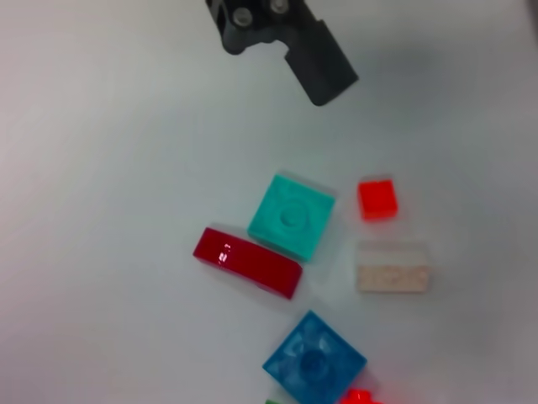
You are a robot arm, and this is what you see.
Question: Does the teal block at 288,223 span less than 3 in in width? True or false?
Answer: True.

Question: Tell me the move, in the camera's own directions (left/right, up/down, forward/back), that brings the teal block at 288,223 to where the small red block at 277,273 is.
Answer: 0.2 in to the left, 0.9 in down and 0.3 in back.

